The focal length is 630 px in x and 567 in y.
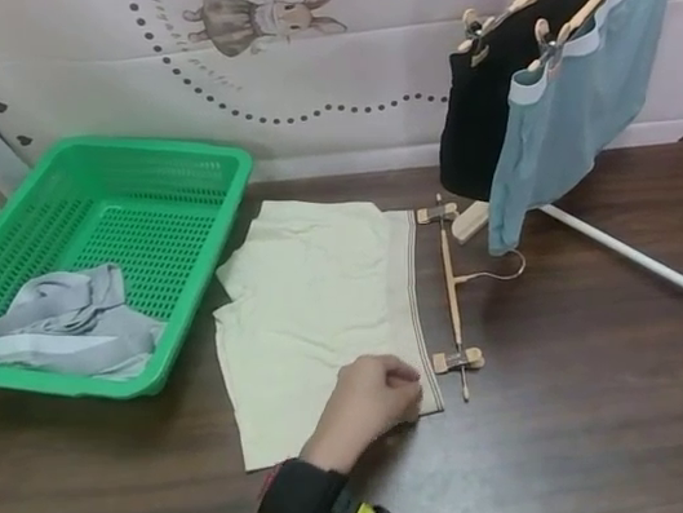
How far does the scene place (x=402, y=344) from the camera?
2.291 feet

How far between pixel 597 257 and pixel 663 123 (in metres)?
0.263

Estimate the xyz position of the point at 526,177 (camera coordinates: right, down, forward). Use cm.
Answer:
(16.4, -7.8, 54.1)

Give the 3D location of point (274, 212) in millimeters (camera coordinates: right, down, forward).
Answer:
(-86, -66, 827)

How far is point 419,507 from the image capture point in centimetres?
61.7

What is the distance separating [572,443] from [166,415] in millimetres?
409

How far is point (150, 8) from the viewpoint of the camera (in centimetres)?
64.9

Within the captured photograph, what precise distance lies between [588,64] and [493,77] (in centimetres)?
8.5

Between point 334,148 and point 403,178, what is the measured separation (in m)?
0.109

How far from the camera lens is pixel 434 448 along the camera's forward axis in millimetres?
645

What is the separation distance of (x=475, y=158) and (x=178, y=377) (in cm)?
40.3

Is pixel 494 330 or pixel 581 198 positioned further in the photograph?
pixel 581 198

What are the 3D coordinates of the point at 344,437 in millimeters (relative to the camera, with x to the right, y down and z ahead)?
(4, 158, 533)

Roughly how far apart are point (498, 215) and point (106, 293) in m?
0.473

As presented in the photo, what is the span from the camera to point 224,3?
646 millimetres

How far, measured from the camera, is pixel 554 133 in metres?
0.547

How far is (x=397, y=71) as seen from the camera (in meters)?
0.744

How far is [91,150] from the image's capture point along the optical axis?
32.78 inches

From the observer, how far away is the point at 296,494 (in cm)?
50.8
